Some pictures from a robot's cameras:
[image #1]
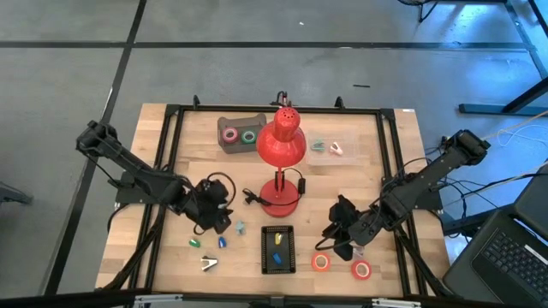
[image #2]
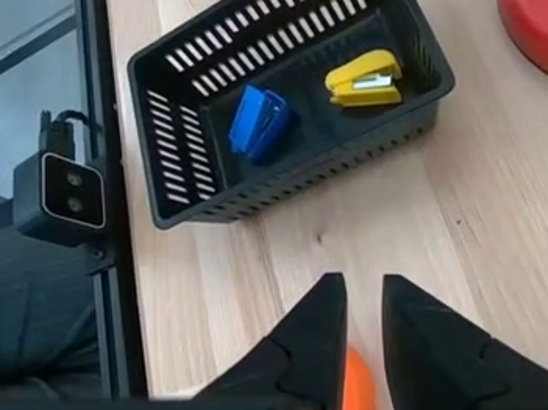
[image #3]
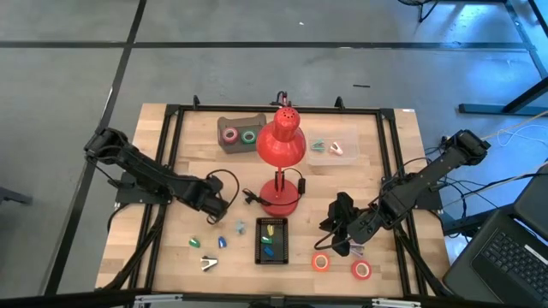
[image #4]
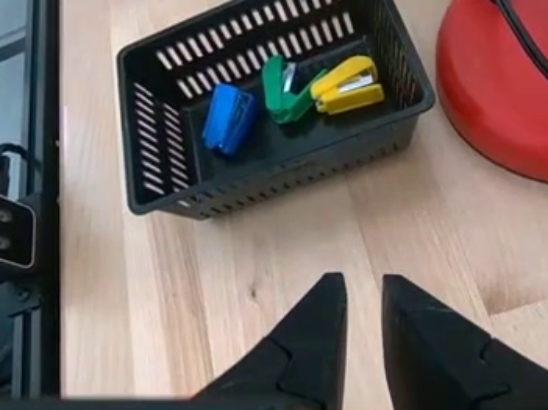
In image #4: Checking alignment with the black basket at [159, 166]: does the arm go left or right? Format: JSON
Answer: {"value": "left"}
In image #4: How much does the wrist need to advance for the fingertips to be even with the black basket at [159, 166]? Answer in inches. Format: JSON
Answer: {"value_in": 6.6}
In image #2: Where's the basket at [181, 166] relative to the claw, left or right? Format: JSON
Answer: {"value": "left"}
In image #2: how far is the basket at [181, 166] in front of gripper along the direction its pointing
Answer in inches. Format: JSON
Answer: {"value_in": 6.9}
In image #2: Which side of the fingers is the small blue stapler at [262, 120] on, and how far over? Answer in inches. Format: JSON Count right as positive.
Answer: {"right_in": -1.7}
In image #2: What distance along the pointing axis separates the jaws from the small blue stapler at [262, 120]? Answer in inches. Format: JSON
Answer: {"value_in": 7.4}
